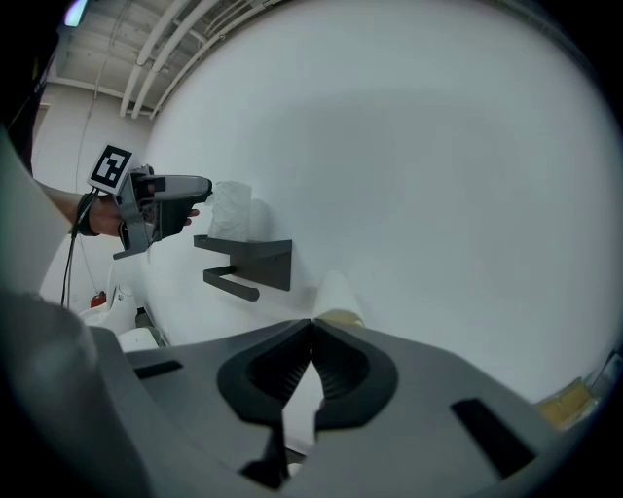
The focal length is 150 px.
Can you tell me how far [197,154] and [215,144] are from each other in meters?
0.116

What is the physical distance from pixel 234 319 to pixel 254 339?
1.133 ft

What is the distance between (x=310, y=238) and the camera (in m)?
0.237

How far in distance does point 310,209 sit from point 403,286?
0.606 ft

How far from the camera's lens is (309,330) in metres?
0.098

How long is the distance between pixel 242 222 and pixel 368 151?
0.751 feet

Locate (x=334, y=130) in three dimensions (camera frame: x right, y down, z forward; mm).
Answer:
(35, -193, 204)

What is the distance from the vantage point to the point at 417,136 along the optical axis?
6.24 inches

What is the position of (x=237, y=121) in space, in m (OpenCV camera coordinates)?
(-0.198, -0.329, 0.285)

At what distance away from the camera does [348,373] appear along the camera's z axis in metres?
0.063

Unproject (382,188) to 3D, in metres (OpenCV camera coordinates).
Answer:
(0.098, -0.084, 0.189)

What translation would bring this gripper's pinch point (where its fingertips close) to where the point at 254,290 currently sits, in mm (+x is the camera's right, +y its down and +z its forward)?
(-77, 9, 91)

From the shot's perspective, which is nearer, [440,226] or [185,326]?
[440,226]

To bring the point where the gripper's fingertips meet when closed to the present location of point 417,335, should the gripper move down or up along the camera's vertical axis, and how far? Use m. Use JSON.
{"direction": "down", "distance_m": 0.085}

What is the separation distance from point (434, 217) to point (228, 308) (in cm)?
46.9

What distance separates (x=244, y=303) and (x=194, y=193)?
25.2cm

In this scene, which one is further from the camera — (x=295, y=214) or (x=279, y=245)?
(x=295, y=214)

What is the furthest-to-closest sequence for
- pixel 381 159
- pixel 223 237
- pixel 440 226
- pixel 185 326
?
1. pixel 185 326
2. pixel 223 237
3. pixel 381 159
4. pixel 440 226

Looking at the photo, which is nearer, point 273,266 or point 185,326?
point 273,266

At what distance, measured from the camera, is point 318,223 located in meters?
0.229

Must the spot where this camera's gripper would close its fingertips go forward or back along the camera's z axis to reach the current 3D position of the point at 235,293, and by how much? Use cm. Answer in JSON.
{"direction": "forward", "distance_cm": 9.7}

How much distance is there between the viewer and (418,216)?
0.174m

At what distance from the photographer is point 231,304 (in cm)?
32.7

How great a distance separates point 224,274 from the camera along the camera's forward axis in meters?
0.289

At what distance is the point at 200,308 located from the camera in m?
0.403

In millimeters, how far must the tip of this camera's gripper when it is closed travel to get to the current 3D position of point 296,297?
154

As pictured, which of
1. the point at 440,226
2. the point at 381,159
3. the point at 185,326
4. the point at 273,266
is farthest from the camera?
the point at 185,326
